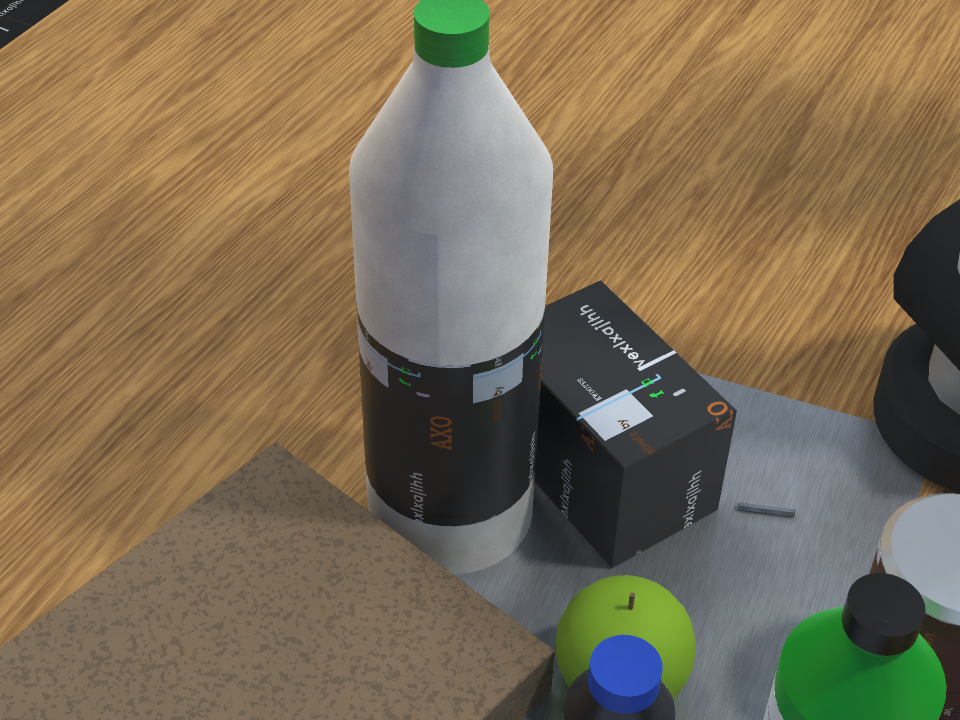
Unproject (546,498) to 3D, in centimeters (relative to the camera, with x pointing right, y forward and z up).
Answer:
(3.6, 86.2, -7.5)

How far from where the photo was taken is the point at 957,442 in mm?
847

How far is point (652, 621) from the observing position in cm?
73.5

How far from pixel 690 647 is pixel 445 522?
13.6 cm

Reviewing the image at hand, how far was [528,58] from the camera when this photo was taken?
3.755 ft

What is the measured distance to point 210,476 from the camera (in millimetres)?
869

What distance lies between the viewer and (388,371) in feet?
2.400

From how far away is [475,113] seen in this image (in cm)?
64.6

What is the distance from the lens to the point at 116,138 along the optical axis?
1073 mm

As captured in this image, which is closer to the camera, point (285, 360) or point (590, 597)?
point (590, 597)

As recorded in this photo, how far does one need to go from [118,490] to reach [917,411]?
0.433 m

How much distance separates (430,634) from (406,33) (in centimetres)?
55.0

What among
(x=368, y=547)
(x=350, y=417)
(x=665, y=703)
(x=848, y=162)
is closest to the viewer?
(x=665, y=703)

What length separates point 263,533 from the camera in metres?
0.797

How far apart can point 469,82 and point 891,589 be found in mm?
260

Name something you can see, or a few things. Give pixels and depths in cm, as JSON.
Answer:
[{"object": "bottle", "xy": [451, 296], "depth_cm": 68.4}]

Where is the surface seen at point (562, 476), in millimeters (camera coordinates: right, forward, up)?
(43, 835, -61)

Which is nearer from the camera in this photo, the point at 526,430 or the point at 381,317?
the point at 381,317
